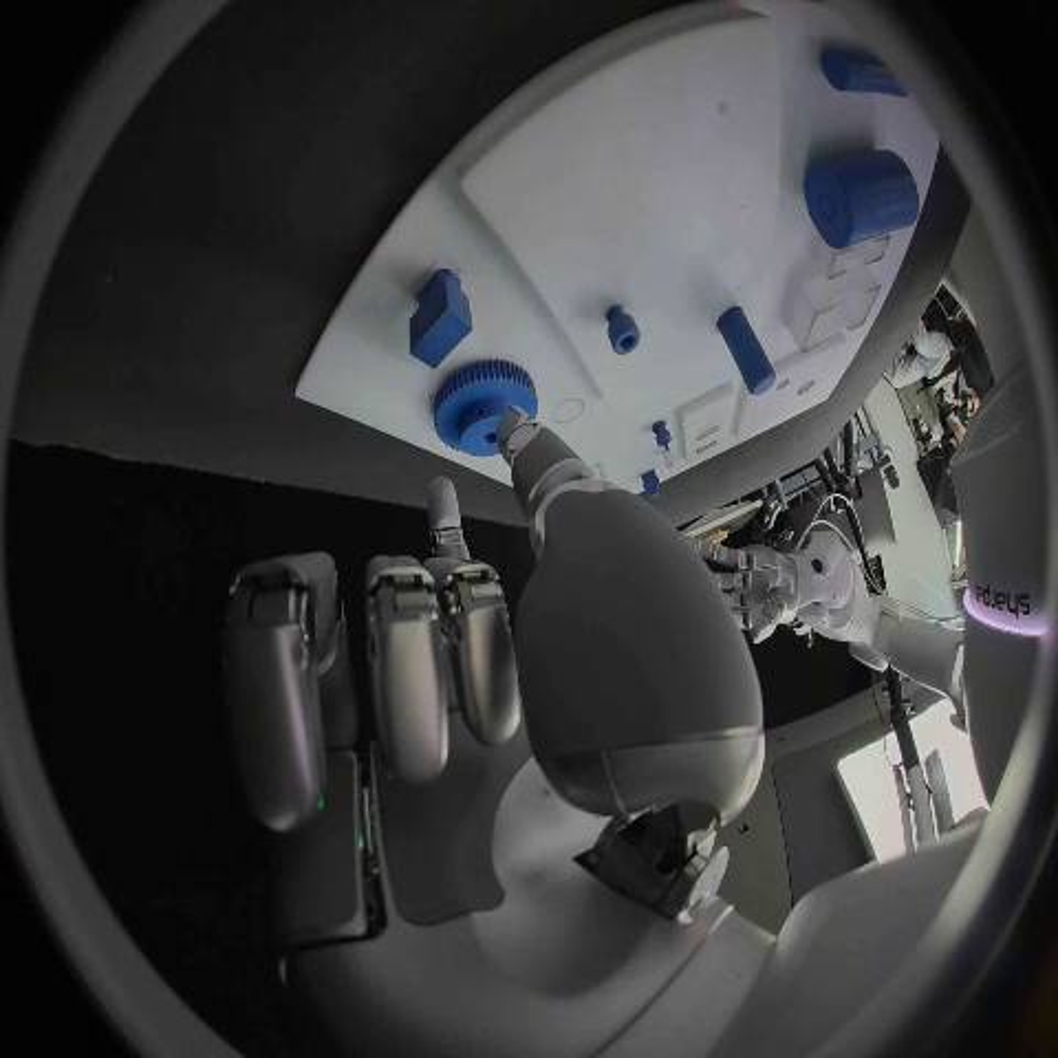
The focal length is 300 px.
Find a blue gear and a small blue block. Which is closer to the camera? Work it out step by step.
Blue gear: pixel (468, 408), depth ≈ 15.0 cm
Small blue block: pixel (441, 320), depth ≈ 8.7 cm
Compare the depths: 8.7 < 15.0
Answer: small blue block
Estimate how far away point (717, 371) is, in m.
0.18
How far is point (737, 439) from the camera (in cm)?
30.2
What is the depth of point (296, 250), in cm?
7.1
